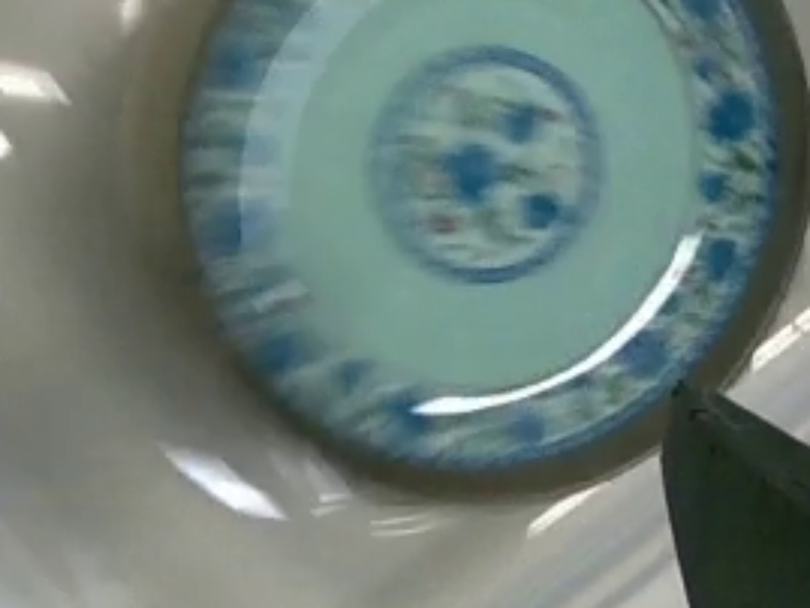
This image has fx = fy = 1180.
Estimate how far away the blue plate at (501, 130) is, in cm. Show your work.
Real size ≈ 15.0 cm
Edge pixels: (188, 216), (803, 97)
Size in pixels = sqrt((803 - 188)^2 + (216 - 97)^2) = 626 px
Depth = focal length * real size / size in pixels = 1180 * 15.0 / 626 = 28.3 cm
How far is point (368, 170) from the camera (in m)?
0.28
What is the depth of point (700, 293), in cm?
29.3
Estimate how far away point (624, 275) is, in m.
0.30
